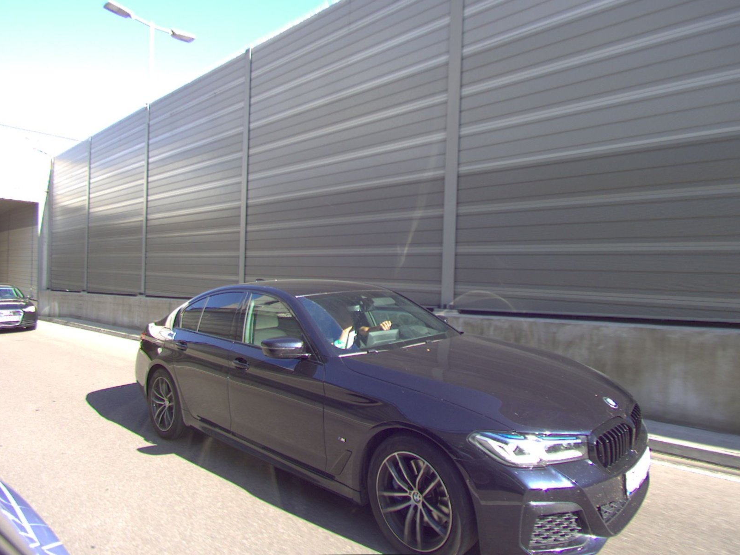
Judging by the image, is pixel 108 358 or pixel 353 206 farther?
pixel 108 358

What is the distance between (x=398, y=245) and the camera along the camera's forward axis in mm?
6593

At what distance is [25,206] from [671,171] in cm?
2494

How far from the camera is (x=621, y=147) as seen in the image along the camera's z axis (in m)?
4.64

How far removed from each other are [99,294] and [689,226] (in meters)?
16.4

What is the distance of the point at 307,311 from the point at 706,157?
161 inches

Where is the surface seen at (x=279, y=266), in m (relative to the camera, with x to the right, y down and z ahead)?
(-1.65, -0.20, 8.52)

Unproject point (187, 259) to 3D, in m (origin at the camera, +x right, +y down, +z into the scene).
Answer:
(-4.32, -0.42, 11.06)

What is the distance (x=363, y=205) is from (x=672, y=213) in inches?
161

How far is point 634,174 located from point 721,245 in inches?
39.0

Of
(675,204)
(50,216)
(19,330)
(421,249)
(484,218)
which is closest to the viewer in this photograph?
(675,204)

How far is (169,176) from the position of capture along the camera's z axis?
463 inches

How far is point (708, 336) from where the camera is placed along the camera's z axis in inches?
156

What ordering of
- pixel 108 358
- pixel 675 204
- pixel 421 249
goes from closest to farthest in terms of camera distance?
pixel 675 204
pixel 421 249
pixel 108 358

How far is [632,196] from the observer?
4.56 m

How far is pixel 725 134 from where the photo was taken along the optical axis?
4019mm

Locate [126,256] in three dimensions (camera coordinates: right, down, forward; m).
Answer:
(-7.17, -0.59, 13.73)

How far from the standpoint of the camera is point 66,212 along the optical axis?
710 inches

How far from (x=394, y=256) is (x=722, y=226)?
3822mm

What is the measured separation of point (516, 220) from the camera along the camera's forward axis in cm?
540

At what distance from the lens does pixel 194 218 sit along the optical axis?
10.9 meters

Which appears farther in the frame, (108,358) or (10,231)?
(10,231)
